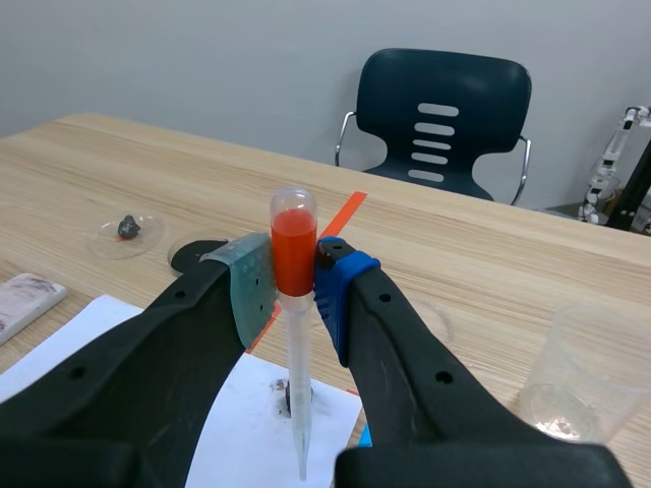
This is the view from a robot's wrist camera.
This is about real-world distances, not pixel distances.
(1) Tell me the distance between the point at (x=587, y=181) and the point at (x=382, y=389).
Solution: ~1994 millimetres.
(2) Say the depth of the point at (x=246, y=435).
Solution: ~311 millimetres.
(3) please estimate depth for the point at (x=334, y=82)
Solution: ~1183 millimetres.
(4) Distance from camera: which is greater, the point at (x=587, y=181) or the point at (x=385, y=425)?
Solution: The point at (x=587, y=181).
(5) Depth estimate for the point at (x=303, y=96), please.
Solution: ~1193 millimetres.
